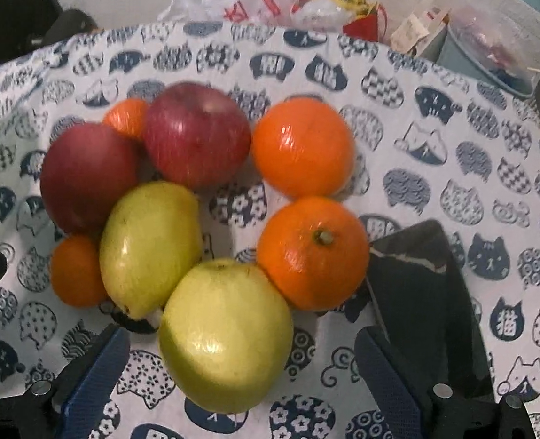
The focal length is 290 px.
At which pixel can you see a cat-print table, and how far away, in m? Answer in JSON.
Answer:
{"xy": [465, 143], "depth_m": 0.211}

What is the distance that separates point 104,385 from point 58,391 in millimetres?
22

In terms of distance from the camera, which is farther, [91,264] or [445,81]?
[445,81]

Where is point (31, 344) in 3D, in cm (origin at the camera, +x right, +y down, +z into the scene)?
(-18.1, 9.1, 14.9)

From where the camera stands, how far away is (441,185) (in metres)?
0.204

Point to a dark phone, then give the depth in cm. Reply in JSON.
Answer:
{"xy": [418, 284], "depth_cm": 17.1}

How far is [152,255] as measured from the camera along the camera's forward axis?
132mm

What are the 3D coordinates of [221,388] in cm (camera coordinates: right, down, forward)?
(-2.0, 7.4, 11.0)

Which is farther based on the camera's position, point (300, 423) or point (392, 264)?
point (392, 264)

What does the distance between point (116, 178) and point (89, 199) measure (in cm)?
2.1

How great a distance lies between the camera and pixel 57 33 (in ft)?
1.930

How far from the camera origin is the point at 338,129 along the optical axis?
16.3 centimetres

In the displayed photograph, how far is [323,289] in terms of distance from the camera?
13.9cm

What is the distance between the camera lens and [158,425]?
13.3 cm

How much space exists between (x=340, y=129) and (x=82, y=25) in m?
1.032

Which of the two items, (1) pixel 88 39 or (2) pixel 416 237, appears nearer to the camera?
(2) pixel 416 237

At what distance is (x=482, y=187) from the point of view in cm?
20.0

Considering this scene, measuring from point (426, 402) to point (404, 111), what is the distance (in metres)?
0.225

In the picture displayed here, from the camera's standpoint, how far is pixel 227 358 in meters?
0.112
